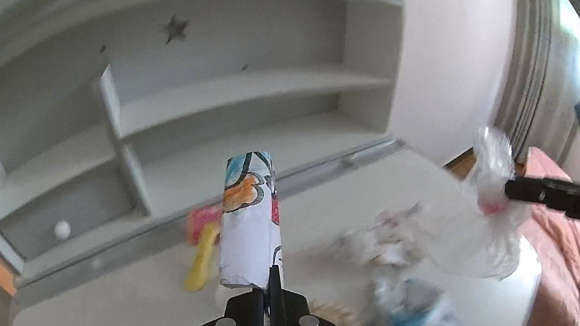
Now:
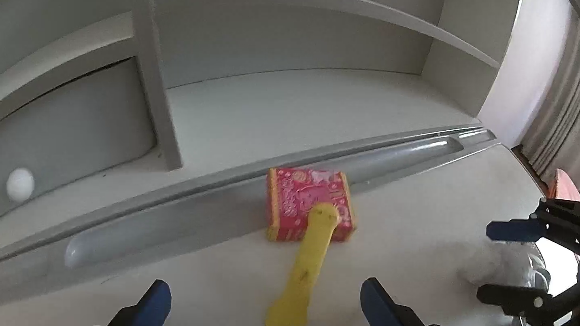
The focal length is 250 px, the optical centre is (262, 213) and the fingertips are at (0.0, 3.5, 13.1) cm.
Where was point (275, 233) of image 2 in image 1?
[191, 241]
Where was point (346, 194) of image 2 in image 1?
[223, 215]
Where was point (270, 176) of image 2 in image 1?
[190, 213]
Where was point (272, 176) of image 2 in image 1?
[191, 213]
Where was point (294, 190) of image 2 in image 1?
[201, 218]
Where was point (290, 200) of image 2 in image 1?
[198, 224]
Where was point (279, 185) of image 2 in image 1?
[194, 217]
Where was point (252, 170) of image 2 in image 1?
[188, 211]
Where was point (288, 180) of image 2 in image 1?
[199, 214]
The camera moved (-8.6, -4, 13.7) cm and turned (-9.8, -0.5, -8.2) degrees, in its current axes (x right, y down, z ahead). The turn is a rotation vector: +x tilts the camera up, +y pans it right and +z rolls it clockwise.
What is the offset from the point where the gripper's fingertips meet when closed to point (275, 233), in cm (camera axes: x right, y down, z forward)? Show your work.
Same point in image 1: (191, 241)
Lens distortion: small
Corrected for the turn = (191, 241) rotated by (9.8, 0.5, 8.2) degrees = (193, 188)
Shift in x = 193 - 275 = -82 px
Pixels from centre = 193 - 262 = -69 px
Depth = (focal length * move right - pixels from centre * move ahead) / shift = (250 * (-8.6) - (-69) * 13.7) / (-82) = (-2150 - (-945.3)) / (-82) = -1204.7 / (-82) = 14.7 cm
Right of the camera = (x - centre x) * depth / focal length = (275 - 262) * 14.7 / 250 = 0.8 cm
Down from the camera = (y - centre y) * depth / focal length = (233 - 213) * 14.7 / 250 = 1.2 cm
Offset = (right, down, depth) - fingertips = (0.8, 1.2, 14.7) - (0.0, 3.5, 13.1) = (0.8, -2.3, 1.6) cm
Between the fingers? no
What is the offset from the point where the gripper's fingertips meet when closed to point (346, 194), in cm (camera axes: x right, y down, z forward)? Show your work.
Same point in image 1: (223, 215)
Lens distortion: small
Corrected for the turn = (223, 215) rotated by (9.8, 0.5, 8.2) degrees = (228, 166)
Shift in x = 228 - 346 = -118 px
Pixels from centre = 228 - 262 = -34 px
Depth = (focal length * move right - pixels from centre * move ahead) / shift = (250 * (-8.6) - (-34) * 13.7) / (-118) = (-2150 - (-465.8)) / (-118) = -1684.2 / (-118) = 14.3 cm
Right of the camera ~ 5.0 cm
Down from the camera ~ -1.1 cm
Offset = (right, down, depth) - fingertips = (5.0, -1.1, 14.3) - (0.0, 3.5, 13.1) = (5.0, -4.6, 1.2) cm
Between the fingers? no
